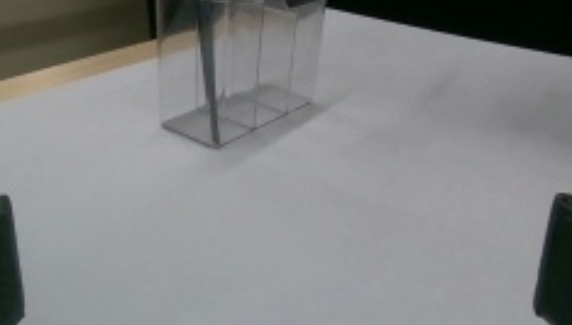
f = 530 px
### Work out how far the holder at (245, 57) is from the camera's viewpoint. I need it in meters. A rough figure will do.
0.36 meters

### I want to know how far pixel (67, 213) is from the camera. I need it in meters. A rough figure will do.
0.28 meters

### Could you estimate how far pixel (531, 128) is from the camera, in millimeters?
444 millimeters

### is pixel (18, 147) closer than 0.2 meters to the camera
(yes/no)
No

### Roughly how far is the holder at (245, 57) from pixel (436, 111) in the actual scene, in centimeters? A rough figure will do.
19 centimeters

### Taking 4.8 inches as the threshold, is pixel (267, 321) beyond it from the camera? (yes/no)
Yes

